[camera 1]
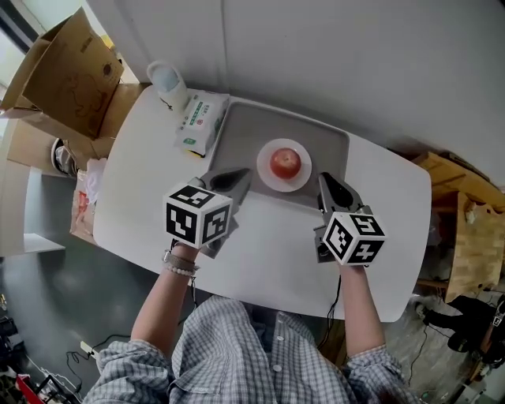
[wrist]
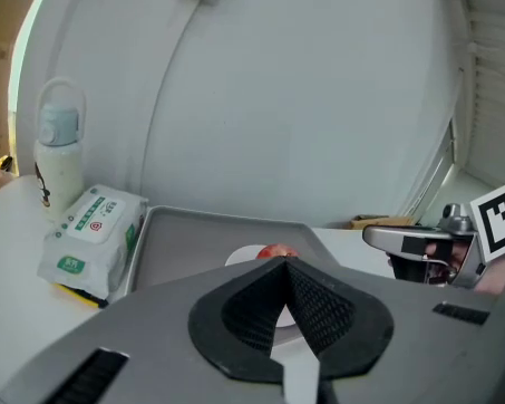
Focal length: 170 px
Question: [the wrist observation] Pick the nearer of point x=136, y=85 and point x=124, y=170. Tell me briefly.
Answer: Should be point x=136, y=85.

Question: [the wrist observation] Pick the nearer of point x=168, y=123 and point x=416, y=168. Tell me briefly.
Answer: Looks like point x=168, y=123.

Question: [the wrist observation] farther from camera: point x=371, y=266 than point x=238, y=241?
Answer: Yes.

